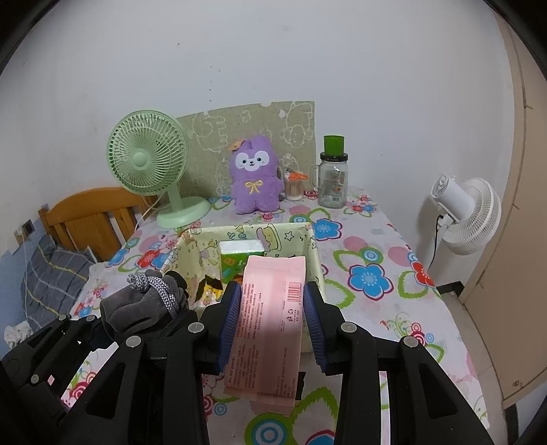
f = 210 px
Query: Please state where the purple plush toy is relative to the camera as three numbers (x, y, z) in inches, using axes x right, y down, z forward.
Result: (-1.5, -4.7, 20.7)
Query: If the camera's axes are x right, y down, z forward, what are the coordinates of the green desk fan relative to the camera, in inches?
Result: (-10.8, -7.3, 14.9)
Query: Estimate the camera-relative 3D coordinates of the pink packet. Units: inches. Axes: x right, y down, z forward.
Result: (-0.2, 2.9, 3.8)
